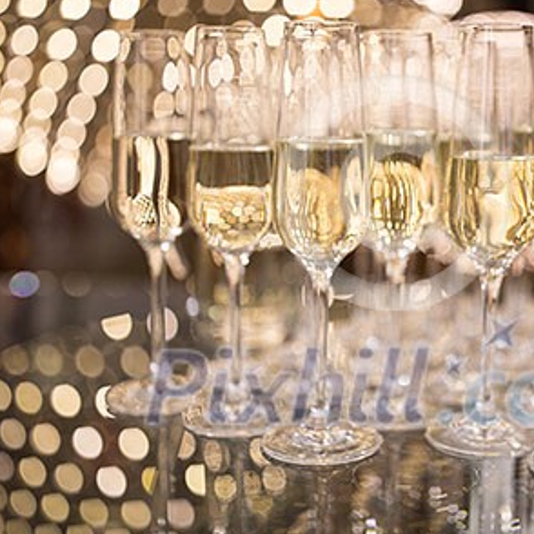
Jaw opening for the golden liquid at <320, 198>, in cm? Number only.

4.3

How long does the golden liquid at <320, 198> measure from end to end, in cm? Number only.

6.2

